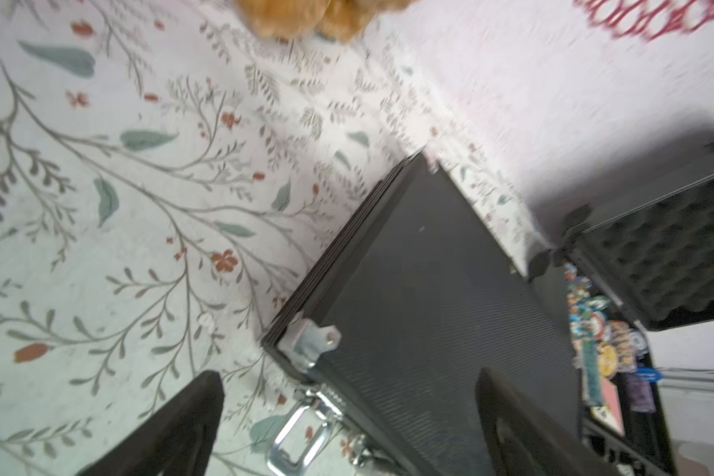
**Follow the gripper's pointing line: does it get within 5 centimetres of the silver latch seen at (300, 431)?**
no

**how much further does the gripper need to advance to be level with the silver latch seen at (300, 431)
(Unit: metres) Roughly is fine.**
0.04 metres

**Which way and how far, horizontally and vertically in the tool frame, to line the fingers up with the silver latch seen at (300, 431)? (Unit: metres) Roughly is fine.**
0.04 metres to the left, then 0.10 metres down

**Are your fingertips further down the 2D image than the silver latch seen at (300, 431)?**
no

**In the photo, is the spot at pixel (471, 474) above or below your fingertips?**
below

